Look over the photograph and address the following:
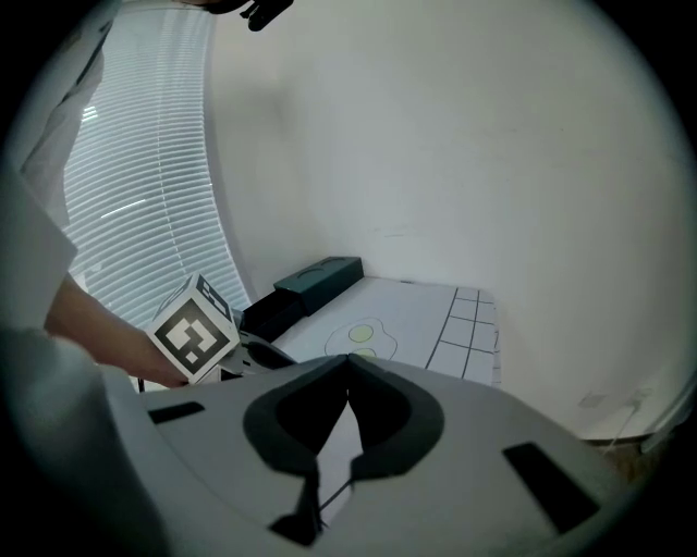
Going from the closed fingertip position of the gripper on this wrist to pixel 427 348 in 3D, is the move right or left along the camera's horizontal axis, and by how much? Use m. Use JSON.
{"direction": "right", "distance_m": 0.128}

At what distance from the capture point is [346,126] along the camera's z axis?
1.150 ft

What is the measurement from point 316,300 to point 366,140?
1.386 ft

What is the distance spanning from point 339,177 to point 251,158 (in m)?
0.313

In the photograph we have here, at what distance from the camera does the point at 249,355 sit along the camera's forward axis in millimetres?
174

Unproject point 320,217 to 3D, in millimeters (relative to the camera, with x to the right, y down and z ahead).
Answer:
(-100, -209, 553)

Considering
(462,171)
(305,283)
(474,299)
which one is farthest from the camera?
(305,283)

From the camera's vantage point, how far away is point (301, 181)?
21.18 inches

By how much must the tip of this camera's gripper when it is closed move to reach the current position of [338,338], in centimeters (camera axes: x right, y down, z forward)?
(-1.4, 6.5, 19.2)

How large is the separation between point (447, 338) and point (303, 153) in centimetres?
65.7

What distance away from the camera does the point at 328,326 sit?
0.337 meters

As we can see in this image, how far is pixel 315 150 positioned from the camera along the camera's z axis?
44.5 centimetres

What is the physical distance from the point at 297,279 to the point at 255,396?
0.416 m

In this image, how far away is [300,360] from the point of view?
0.264 meters

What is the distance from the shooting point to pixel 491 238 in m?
0.269

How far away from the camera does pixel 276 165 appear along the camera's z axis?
0.489 m

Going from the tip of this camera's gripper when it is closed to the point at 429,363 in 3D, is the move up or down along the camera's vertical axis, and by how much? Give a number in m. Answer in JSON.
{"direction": "down", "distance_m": 0.071}

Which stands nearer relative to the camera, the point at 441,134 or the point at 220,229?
the point at 441,134

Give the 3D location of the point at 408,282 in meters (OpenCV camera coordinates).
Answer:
(0.162, 0.016, 0.432)

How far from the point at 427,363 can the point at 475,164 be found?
364mm

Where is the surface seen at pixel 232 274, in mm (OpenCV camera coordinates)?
(-375, -6, 464)

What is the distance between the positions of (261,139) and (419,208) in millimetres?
572

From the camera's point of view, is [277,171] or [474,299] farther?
[277,171]

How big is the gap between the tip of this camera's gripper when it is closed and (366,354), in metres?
0.166

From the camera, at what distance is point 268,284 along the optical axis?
0.534m

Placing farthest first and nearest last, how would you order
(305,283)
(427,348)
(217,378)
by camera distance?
(305,283), (427,348), (217,378)

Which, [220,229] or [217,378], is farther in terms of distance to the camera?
[220,229]
